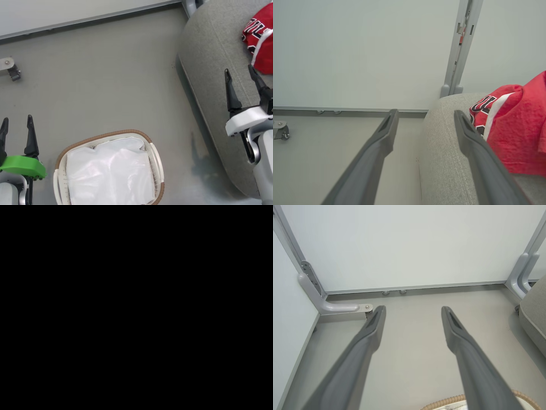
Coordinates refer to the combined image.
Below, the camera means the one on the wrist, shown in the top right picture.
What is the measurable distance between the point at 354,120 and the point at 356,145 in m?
0.194

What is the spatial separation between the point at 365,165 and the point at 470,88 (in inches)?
28.58

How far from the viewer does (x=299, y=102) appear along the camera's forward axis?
75.0 centimetres

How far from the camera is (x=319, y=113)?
33.87 inches

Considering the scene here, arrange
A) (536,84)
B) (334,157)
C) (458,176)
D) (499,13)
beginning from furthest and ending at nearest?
(334,157)
(499,13)
(458,176)
(536,84)

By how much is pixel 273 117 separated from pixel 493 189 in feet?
3.672

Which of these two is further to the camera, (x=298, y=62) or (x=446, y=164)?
(x=298, y=62)

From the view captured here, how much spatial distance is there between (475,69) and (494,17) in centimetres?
21.0

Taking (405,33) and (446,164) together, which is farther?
(405,33)

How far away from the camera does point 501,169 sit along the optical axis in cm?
5.7

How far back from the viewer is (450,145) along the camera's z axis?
0.888ft

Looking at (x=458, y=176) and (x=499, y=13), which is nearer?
(x=458, y=176)

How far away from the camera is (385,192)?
493 millimetres

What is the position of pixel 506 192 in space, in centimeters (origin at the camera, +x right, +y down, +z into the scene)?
(3.8, 3.6, 4.8)

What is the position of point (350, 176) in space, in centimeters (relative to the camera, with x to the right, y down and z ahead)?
(-2.6, 3.3, 6.1)

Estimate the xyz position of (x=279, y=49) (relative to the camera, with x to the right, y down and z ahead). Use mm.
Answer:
(-537, -217, 607)

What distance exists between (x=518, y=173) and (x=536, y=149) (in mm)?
52

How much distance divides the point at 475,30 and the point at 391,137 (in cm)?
62.4

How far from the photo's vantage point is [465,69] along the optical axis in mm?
646

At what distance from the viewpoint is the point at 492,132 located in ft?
0.627

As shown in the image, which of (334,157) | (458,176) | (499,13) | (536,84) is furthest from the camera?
(334,157)

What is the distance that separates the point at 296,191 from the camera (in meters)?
0.495

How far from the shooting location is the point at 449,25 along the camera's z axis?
553 millimetres
